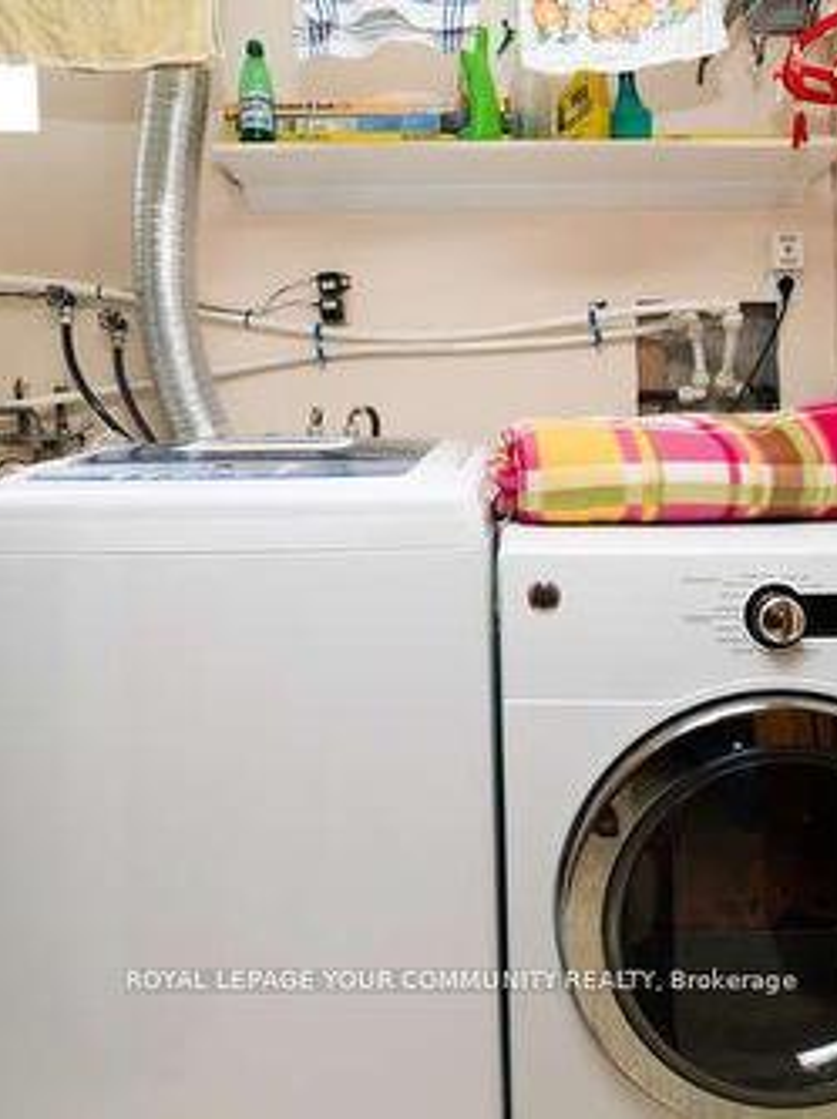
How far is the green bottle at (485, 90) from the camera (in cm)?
188.0
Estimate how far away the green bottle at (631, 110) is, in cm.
189.5
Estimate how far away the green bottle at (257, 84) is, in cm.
183.8
